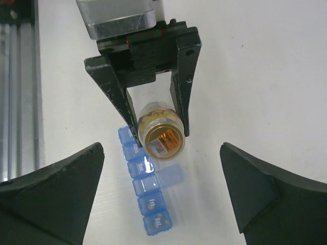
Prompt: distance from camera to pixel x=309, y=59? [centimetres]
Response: Approx. 39.8 cm.

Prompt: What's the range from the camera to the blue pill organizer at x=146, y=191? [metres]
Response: Approx. 0.304 m.

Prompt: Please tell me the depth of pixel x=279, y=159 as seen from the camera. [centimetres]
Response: Approx. 33.9 cm.

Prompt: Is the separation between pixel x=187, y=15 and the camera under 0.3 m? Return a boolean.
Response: False

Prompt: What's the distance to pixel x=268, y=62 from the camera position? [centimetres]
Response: Approx. 39.5 cm.

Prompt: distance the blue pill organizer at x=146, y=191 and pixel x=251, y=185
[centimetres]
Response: Approx. 23.0 cm.

